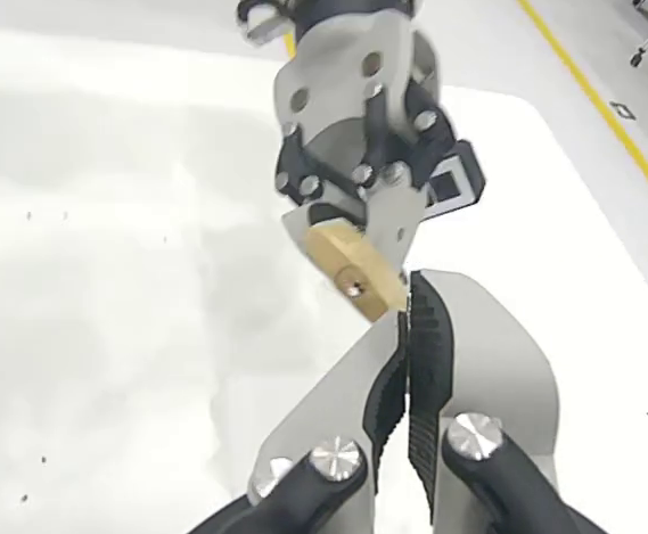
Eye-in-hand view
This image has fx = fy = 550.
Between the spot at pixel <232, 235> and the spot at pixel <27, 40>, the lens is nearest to the spot at pixel <232, 235>.
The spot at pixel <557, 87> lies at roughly 98.8 in from the camera.
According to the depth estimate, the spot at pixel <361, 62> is 9.2 in from the camera.
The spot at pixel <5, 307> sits 13.2 in from the camera.
